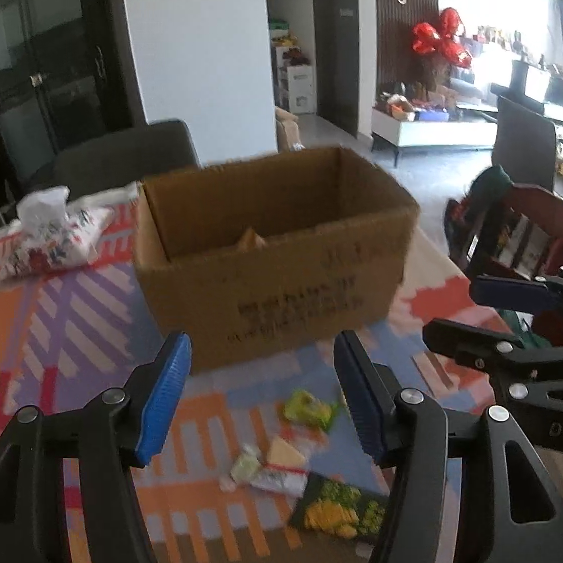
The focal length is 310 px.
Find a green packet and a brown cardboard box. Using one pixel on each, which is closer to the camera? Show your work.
Green packet: pixel (337, 508), depth: about 17.8 cm
Brown cardboard box: pixel (292, 279), depth: about 23.6 cm
Depths: 17.8 < 23.6
Closer to the camera: green packet
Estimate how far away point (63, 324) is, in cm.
35.1
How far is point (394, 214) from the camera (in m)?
0.22
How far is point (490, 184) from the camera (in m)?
0.47
